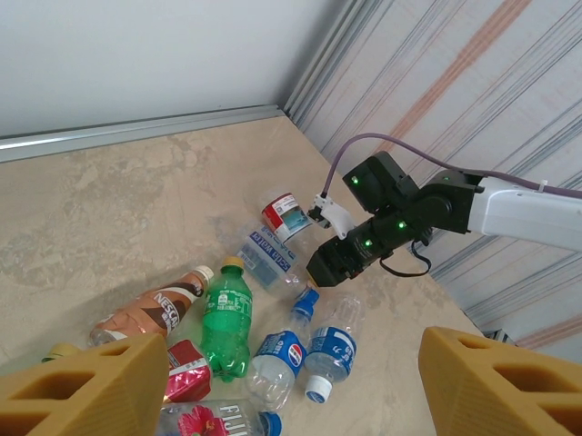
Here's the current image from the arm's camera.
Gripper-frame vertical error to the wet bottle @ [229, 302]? You'd move 21.6 cm down.
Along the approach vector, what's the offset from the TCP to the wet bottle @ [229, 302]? 27.6 cm from the fingertips.
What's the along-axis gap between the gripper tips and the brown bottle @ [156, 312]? About 23.0 cm, forward only.
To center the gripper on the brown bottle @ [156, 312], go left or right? Left, as far as I can tell.
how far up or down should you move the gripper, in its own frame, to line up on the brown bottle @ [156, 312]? It's 19.3 cm down in the gripper's frame.
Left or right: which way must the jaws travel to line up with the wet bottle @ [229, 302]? Left, I think.
